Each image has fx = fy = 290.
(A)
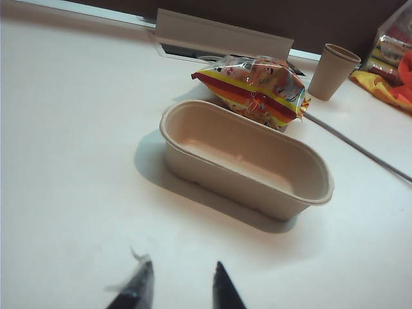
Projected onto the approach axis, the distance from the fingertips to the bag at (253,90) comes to 34.3 cm.
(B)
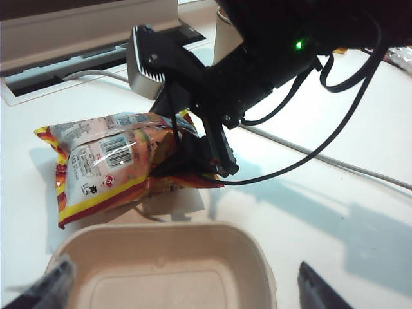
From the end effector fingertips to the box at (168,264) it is 21.6 cm.
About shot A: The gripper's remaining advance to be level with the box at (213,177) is 17.6 cm.
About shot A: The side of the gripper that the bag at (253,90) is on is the right.
